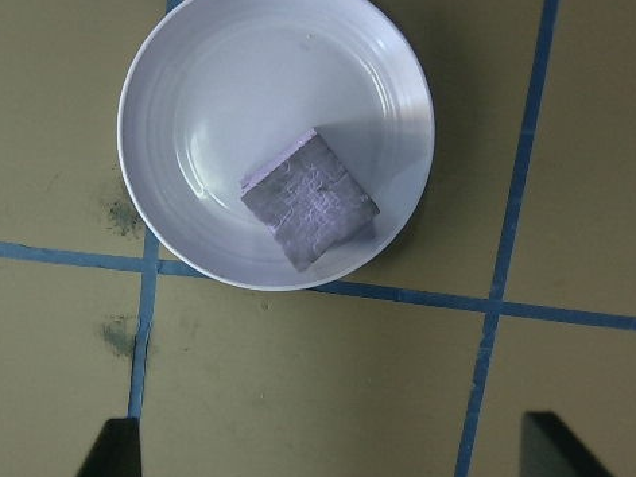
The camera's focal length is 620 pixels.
- estimated width of the purple block (centimetres): 6
- the purple block range from camera (centimetres): 39
